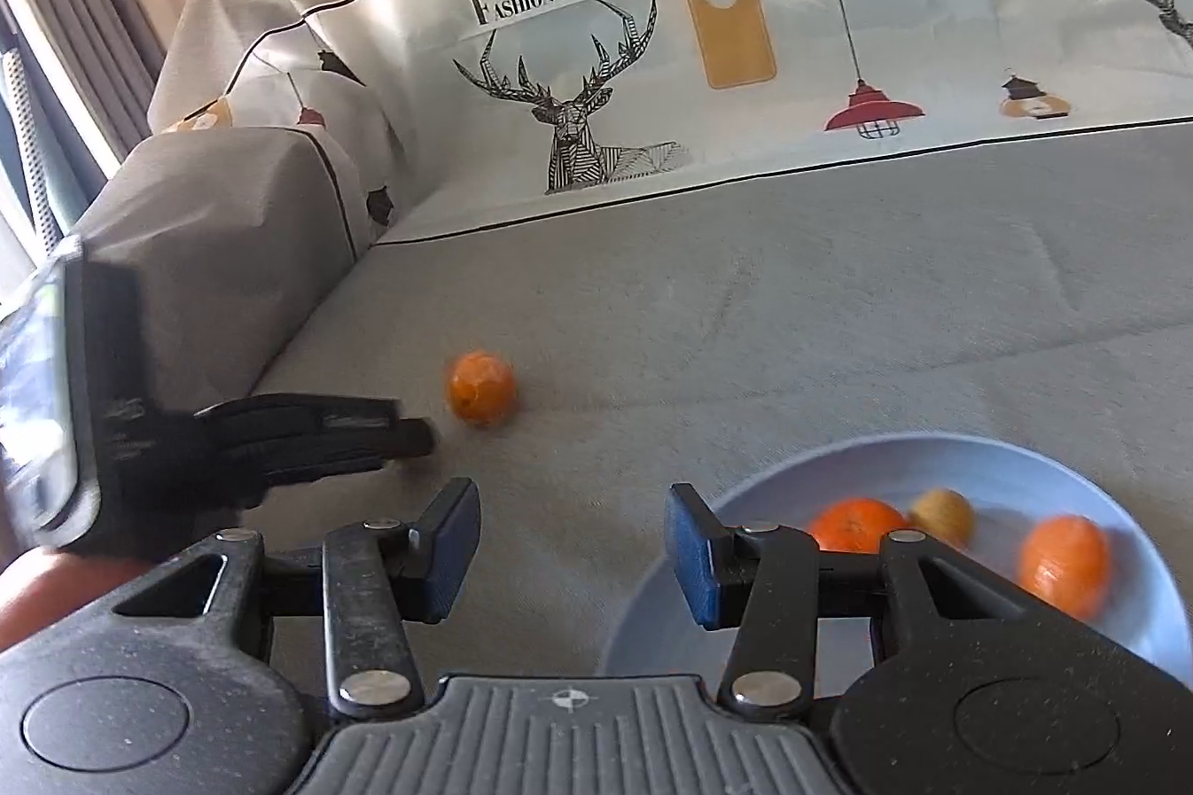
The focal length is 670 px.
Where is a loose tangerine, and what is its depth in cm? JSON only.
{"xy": [480, 387], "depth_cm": 34.0}
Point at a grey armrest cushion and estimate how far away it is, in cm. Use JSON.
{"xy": [223, 241], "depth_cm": 40.6}
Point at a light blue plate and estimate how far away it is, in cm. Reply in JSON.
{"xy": [995, 487], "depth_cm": 20.4}
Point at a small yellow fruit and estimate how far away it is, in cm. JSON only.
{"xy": [943, 515], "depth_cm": 19.9}
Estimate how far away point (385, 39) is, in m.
0.572
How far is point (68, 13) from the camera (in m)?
0.662
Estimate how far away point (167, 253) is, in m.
0.372
